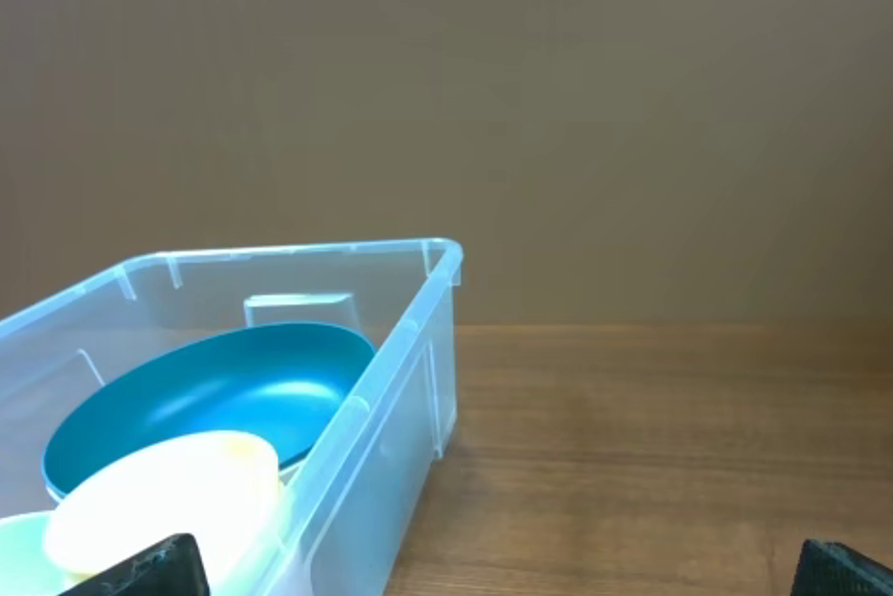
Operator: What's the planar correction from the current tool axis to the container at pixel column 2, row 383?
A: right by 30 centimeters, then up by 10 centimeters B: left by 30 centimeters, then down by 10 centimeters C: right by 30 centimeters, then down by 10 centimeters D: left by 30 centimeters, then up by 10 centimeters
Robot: B: left by 30 centimeters, then down by 10 centimeters
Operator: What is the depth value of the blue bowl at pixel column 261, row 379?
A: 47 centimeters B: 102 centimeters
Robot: A: 47 centimeters
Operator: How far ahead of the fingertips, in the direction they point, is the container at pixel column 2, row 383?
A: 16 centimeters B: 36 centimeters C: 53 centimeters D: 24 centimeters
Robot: D: 24 centimeters
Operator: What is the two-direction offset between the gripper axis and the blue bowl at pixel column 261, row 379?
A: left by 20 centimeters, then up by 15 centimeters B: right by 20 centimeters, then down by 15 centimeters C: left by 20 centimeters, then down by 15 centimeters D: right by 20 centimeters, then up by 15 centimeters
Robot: C: left by 20 centimeters, then down by 15 centimeters
